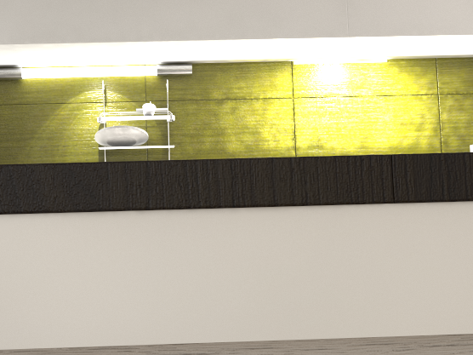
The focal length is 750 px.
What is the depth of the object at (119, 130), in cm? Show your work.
Edges: (97, 130), (146, 131)
True size ≈ 16.5 cm
Size in pixels = sqrt((146 - 97)^2 + (131 - 130)^2) = 49 px
Distance from the camera = focal length * true size / size in pixels = 750 * 16.5 / 49 = 252.6 cm
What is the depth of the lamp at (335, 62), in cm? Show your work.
Edges: (292, 62), (387, 61)
True size ≈ 34.0 cm
Size in pixels = sqrt((387 - 292)^2 + (62 - 61)^2) = 95 px
Distance from the camera = focal length * true size / size in pixels = 750 * 34.0 / 95 = 268.4 cm
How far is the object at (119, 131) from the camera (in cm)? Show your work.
Edges: (97, 130), (146, 135)
True size ≈ 16.7 cm
Size in pixels = sqrt((146 - 97)^2 + (135 - 130)^2) = 49 px
Distance from the camera = focal length * true size / size in pixels = 750 * 16.7 / 49 = 255.6 cm
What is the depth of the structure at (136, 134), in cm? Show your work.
Edges: (104, 81), (104, 162)
True size ≈ 27.8 cm
Size in pixels = 162 - 81 = 81 px
Distance from the camera = focal length * true size / size in pixels = 750 * 27.8 / 81 = 257.4 cm
